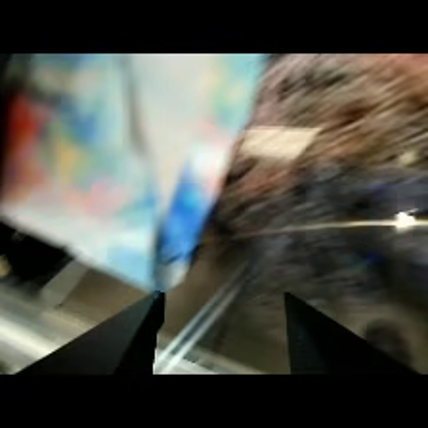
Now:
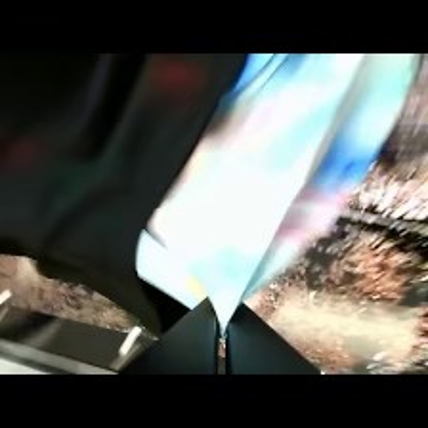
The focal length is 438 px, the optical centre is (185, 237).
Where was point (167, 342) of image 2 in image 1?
on the gripper
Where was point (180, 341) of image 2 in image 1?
on the gripper
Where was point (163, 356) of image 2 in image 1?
on the gripper
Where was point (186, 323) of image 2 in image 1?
on the gripper
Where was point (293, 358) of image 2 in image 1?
on the gripper
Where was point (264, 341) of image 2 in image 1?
on the gripper
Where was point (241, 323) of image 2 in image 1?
on the gripper
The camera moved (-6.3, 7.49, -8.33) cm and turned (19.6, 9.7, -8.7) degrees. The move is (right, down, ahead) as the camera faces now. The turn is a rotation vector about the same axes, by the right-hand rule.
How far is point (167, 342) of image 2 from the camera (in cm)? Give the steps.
Match in image 1: it moves with the camera, so can't triangulate
Depth: about 11.8 cm
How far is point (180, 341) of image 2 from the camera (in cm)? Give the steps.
Match in image 1: it moves with the camera, so can't triangulate
Depth: about 11.9 cm
